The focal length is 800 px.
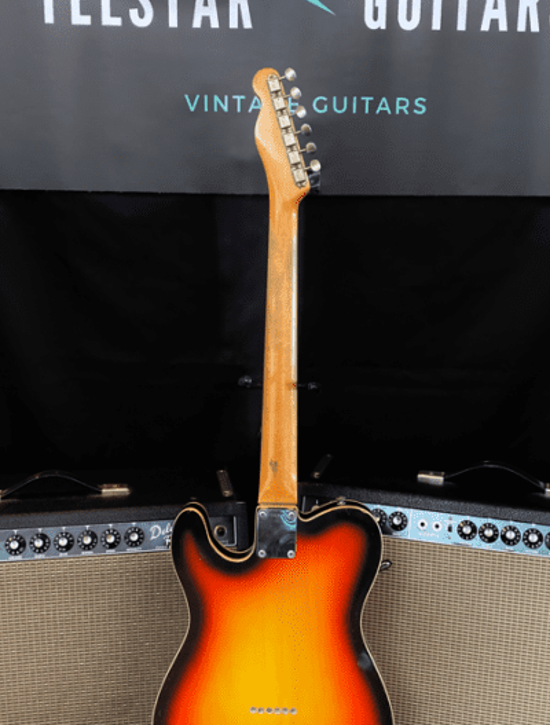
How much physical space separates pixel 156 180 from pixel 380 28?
0.56 meters

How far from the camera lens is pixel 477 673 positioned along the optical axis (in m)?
1.51

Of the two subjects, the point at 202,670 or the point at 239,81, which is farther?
the point at 239,81

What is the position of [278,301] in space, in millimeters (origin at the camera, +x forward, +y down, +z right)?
(1391, -104, 6)

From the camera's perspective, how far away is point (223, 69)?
168cm

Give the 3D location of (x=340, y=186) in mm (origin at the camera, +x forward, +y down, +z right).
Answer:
(1726, -376, 140)

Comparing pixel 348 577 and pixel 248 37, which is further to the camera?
pixel 248 37

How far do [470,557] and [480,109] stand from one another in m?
0.92

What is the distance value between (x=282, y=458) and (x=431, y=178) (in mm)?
726

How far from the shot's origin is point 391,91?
1686 mm

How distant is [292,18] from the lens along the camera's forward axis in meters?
1.66

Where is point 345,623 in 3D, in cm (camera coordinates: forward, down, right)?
(134, 44, 12)

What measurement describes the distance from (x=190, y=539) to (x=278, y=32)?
1038 millimetres

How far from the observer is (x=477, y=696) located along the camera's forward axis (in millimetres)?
1518

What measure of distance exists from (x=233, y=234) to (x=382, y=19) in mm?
549

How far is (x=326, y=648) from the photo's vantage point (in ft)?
4.36

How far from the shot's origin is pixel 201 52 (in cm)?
167

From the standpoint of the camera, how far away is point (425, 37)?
5.47ft

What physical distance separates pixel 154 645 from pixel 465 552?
627 millimetres

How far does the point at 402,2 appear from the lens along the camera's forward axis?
1.65 m
